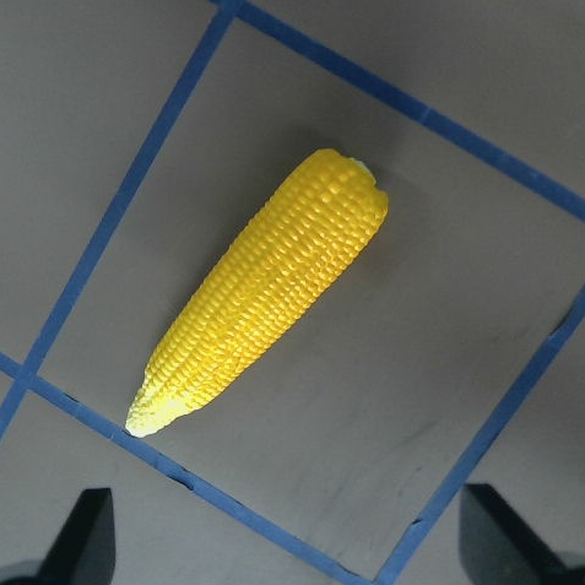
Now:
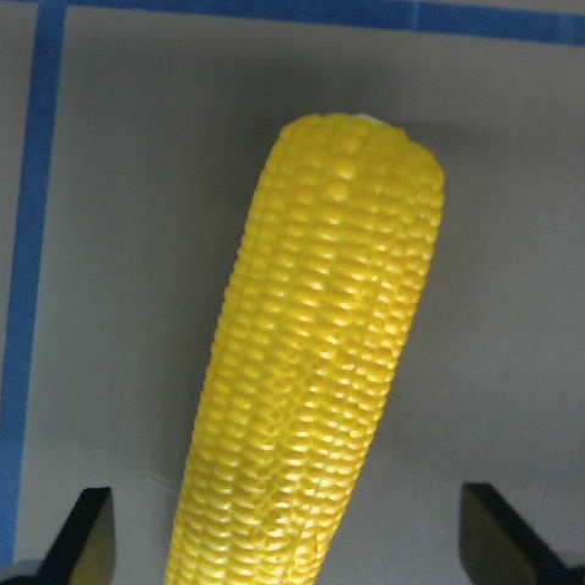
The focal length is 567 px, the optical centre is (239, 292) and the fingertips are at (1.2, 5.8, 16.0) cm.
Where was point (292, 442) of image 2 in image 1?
[249, 306]
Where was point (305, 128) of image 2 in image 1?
[327, 156]
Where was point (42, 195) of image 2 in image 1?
[172, 120]
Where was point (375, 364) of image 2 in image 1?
[307, 289]
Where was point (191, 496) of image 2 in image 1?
[188, 313]
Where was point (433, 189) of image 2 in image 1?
[375, 216]
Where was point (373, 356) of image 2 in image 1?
[307, 284]
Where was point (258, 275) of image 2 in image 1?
[269, 219]
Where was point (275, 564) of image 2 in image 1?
[214, 361]
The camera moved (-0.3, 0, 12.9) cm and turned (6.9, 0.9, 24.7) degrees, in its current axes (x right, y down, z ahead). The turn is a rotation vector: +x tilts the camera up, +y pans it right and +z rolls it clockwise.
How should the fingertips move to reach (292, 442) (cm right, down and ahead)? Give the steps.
Same point in image 1: (249, 306)
Lens distortion: small
With the camera's turn undone = (249, 306) rotated by (-6.9, -0.9, -24.7) degrees = (260, 369)
Disparity in y = 369 - 442 = -73 px
Pixels from centre = 369 - 292 = 77 px
Depth = (focal length × move down - pixels from centre × move ahead) / disparity = (567 × 0 - 77 × 12.9) / (-73) = (0 - 993.3) / (-73) = -993.3 / (-73) = 13.6 cm
Right of the camera = (x - centre x) × depth / focal length = (292 - 239) × 13.6 / 567 = 1.3 cm
Down from the camera = (y - centre y) × depth / focal length = (442 - 292) × 13.6 / 567 = 3.6 cm
Offset = (right, down, depth) - fingertips = (1.3, 3.6, 13.6) - (1.2, 5.8, 16.0) = (0.1, -2.2, -2.4) cm
Between the fingers? no
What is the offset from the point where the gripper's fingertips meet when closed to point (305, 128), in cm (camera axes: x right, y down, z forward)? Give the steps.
Same point in image 1: (327, 156)
Lens distortion: small
With the camera's turn undone = (327, 156) rotated by (-6.9, -0.9, -24.7) degrees = (267, 203)
Disparity in y = 203 - 128 = 75 px
Pixels from centre = 203 - 292 = -89 px
Depth = (focal length × move down - pixels from centre × move ahead) / disparity = (567 × 0 - (-89) × 12.9) / 75 = (0 - (-1148.1)) / 75 = 1148.1 / 75 = 15.3 cm
Right of the camera = (x - centre x) × depth / focal length = (305 - 239) × 15.3 / 567 = 1.8 cm
Down from the camera = (y - centre y) × depth / focal length = (128 - 292) × 15.3 / 567 = -4.4 cm
Offset = (right, down, depth) - fingertips = (1.8, -4.4, 15.3) - (1.2, 5.8, 16.0) = (0.6, -10.2, -0.7) cm
Between the fingers? no
